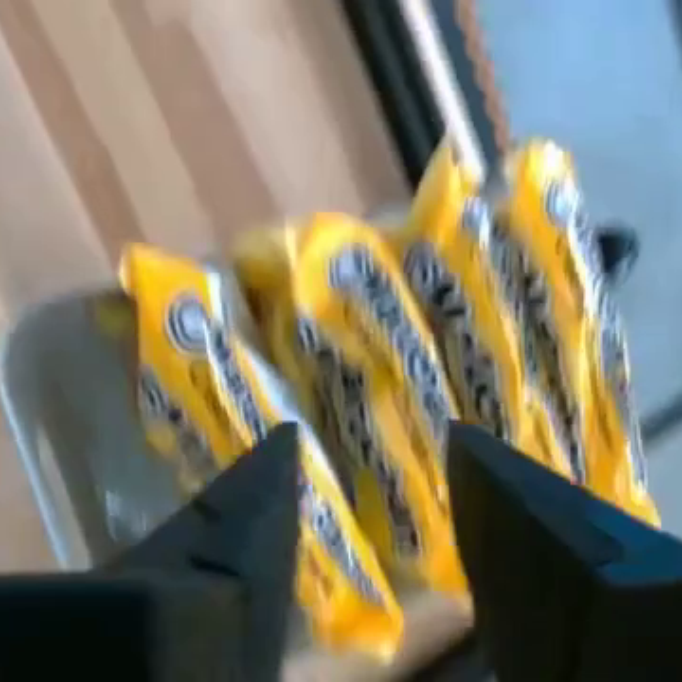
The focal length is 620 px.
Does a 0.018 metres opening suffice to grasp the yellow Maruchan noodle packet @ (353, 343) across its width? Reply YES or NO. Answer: NO
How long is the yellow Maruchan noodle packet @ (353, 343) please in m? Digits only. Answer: 0.125
